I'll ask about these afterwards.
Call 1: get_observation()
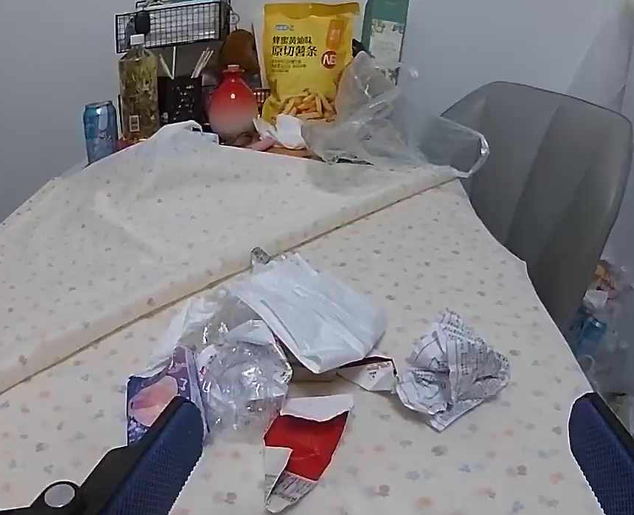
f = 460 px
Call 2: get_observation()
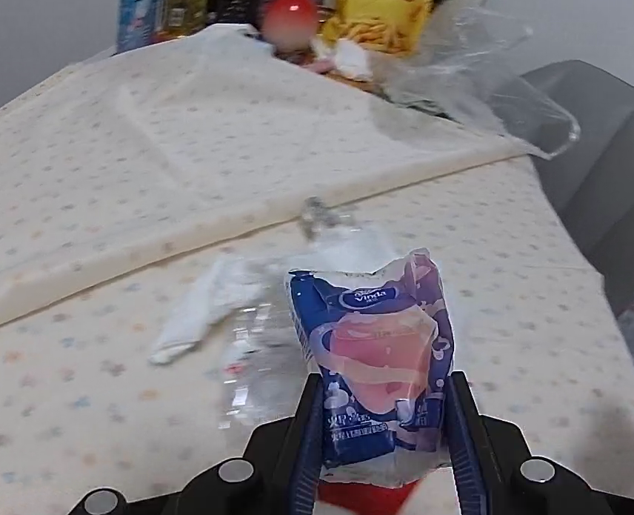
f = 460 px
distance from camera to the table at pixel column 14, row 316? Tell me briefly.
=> About 0.229 metres.
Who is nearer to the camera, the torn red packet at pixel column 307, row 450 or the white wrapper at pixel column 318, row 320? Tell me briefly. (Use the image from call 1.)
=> That would be the torn red packet.
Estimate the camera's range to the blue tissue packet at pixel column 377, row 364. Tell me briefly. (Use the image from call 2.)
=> Roughly 0.119 metres from the viewpoint.
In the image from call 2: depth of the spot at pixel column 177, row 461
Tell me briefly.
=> I'd say 0.193 metres.
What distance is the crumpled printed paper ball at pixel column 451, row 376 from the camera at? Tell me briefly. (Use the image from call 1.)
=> I'd estimate 0.265 metres.
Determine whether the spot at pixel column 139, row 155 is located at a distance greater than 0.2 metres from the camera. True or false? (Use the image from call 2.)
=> True.
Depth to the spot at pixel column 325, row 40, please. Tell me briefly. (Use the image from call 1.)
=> It's about 0.845 metres away.
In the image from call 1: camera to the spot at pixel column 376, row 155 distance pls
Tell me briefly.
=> Its depth is about 0.588 metres.
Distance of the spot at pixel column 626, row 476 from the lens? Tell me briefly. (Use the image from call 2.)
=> Around 0.210 metres.
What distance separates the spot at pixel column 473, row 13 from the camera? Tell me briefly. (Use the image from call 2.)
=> Roughly 0.435 metres.
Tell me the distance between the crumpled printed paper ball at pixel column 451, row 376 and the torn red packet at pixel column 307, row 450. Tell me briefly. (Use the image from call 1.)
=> They're about 0.099 metres apart.
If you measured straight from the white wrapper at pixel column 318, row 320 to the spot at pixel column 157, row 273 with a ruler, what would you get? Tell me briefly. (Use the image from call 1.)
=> Close to 0.206 metres.
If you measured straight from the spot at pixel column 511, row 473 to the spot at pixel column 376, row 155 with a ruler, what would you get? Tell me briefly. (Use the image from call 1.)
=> Close to 0.441 metres.
